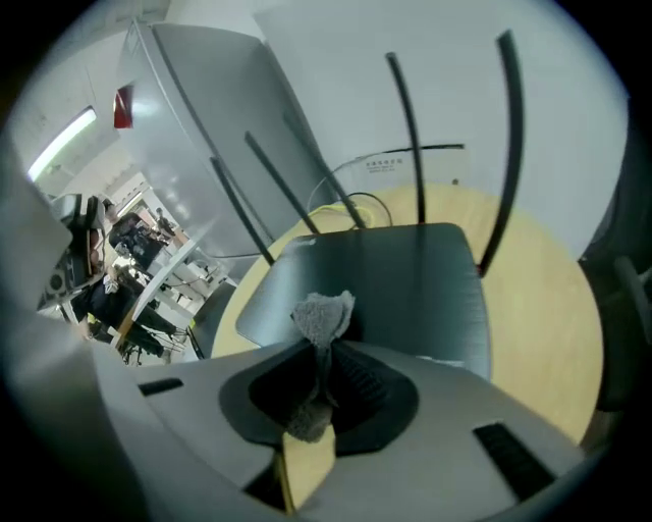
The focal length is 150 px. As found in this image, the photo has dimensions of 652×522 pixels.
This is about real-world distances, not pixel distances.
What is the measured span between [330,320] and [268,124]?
2.080 ft

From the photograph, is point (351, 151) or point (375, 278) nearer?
point (375, 278)

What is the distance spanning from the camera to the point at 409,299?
11.5cm

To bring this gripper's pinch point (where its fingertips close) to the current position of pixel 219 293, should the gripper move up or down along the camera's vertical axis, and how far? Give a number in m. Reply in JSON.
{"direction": "down", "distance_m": 0.141}

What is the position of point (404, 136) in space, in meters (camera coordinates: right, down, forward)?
(0.195, -0.307, 0.294)

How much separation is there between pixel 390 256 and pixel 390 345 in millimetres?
88

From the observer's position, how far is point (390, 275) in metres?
0.137

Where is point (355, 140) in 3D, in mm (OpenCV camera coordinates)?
(82, -338, 365)

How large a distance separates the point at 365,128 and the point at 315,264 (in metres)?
0.397

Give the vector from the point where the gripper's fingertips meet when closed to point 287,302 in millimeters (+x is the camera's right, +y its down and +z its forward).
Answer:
(-35, -7, 56)

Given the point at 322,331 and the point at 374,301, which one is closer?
the point at 322,331

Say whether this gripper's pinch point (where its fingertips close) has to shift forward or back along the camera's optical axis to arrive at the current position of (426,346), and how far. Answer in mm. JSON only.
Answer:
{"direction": "back", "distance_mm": 20}

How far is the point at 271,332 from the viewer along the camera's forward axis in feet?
0.467

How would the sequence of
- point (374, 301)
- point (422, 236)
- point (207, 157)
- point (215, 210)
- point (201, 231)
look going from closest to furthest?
point (374, 301)
point (422, 236)
point (207, 157)
point (215, 210)
point (201, 231)

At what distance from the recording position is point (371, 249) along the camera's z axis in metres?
0.170

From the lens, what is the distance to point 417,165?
135 millimetres

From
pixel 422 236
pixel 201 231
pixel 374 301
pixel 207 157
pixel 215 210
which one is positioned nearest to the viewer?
pixel 374 301

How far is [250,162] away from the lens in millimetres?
378

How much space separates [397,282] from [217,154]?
18.07 inches

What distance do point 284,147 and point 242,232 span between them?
1.227ft

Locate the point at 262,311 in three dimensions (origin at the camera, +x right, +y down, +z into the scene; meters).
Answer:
(-0.074, 0.060, 0.168)

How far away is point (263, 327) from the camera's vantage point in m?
0.150

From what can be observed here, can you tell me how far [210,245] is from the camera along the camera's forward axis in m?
0.564

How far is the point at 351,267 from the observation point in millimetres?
163

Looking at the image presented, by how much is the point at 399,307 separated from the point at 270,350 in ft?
0.325

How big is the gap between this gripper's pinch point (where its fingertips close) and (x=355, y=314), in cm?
3.7
